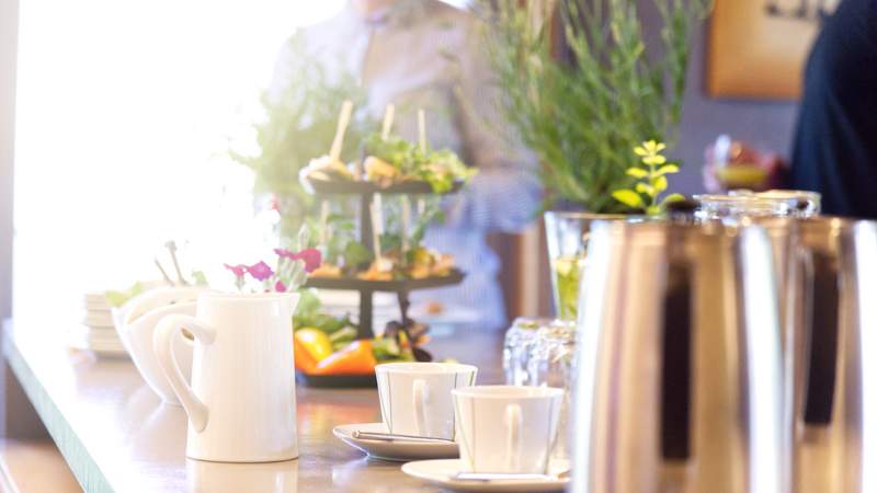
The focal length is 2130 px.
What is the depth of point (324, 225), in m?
2.75
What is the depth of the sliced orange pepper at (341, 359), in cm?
244.7
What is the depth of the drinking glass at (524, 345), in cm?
232.9
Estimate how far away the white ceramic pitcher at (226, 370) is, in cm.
184.9
